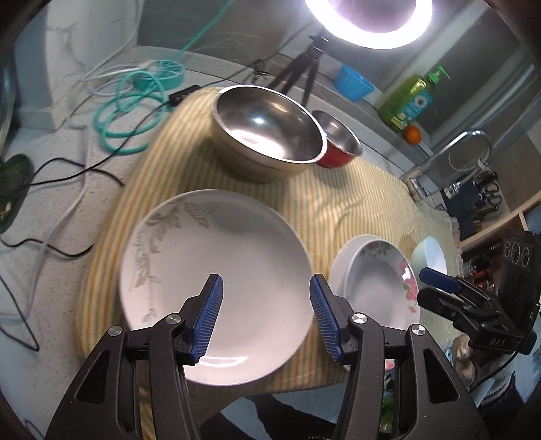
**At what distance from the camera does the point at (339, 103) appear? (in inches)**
17.8 in

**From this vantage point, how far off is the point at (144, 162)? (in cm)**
20.2 cm

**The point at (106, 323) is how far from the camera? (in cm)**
12.8 cm

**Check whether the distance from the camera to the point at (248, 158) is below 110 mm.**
no

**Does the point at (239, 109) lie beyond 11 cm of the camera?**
yes

